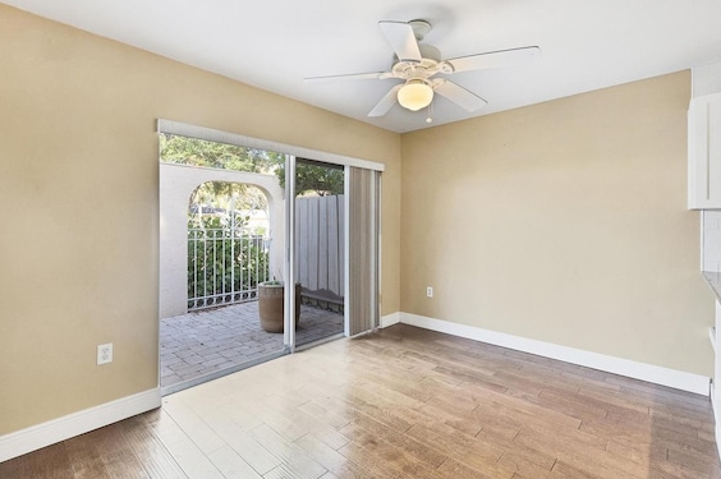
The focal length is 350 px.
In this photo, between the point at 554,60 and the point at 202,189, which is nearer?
the point at 554,60

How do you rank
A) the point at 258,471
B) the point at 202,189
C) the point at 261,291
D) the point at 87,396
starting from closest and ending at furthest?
the point at 258,471
the point at 87,396
the point at 261,291
the point at 202,189

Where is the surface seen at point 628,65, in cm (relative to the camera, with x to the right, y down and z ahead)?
(200, -130, 261)

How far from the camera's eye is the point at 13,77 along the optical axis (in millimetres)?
1940

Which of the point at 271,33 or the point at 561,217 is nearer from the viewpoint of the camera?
the point at 271,33

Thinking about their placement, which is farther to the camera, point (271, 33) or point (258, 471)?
point (271, 33)

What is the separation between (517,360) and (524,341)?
31 cm

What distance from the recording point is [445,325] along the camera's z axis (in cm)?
416

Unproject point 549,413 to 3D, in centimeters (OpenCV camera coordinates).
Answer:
(128, 118, 241)

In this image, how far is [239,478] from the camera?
179 centimetres

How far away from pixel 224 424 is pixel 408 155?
11.5 feet

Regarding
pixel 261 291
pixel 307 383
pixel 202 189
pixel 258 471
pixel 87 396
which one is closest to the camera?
pixel 258 471

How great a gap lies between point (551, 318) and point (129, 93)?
393 cm

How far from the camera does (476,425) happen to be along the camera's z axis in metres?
2.25

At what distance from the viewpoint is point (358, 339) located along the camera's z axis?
155 inches

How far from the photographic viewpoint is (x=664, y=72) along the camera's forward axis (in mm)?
2706

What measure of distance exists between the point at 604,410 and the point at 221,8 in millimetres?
3515

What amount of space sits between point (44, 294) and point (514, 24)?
3.22 meters

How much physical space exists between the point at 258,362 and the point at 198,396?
0.68 meters

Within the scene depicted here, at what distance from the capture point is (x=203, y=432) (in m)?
2.17

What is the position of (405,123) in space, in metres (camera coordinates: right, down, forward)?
(0.53, -1.36, 4.09)

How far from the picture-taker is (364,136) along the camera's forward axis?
13.4 feet

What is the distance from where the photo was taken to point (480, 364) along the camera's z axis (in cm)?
323
